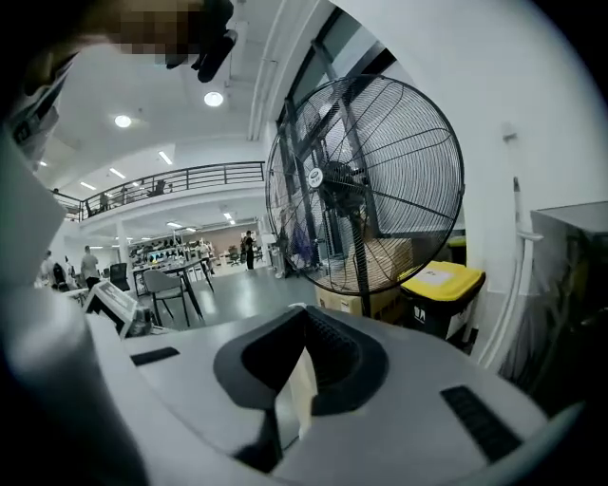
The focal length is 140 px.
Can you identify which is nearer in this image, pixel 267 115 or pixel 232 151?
pixel 267 115

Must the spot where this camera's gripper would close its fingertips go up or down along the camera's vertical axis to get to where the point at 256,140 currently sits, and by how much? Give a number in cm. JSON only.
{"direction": "up", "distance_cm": 380.7}

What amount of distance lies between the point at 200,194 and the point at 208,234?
209.3 centimetres

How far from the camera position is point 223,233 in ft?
18.20

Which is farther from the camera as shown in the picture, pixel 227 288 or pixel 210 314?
pixel 227 288

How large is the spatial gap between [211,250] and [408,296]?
643.3 cm

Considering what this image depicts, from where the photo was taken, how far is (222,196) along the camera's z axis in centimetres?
413.3

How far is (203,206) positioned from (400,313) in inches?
217.69

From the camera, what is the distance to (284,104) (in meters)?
3.24

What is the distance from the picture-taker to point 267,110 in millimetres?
3558

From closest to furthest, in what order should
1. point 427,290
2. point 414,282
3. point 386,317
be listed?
1. point 427,290
2. point 414,282
3. point 386,317

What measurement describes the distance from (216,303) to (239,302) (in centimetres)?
49.4

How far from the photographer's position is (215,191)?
12.971ft

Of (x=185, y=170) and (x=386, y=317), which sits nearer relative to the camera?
(x=386, y=317)

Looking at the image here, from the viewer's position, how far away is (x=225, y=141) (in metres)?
4.18

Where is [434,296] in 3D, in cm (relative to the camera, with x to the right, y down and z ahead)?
(57.5, 26.8, 49.6)

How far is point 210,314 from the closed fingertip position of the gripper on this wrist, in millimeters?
2369

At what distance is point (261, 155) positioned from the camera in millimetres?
4772

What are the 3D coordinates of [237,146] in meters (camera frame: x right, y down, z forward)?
(-2.503, -3.286, 4.391)

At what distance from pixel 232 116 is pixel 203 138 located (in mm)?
1336

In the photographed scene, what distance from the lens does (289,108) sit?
3099mm

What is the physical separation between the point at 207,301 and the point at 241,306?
90.0cm

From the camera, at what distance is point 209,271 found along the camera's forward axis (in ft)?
15.83

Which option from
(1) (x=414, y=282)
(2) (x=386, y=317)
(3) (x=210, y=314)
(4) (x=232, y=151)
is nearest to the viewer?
(1) (x=414, y=282)

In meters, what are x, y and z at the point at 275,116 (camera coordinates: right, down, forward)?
(-1.023, -3.847, 3.699)

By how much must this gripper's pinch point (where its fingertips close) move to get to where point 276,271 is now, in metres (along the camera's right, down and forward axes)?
(-0.733, 0.765, 3.306)

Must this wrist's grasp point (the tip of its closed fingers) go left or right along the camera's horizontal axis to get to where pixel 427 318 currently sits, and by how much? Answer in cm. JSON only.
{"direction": "right", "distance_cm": 63.9}
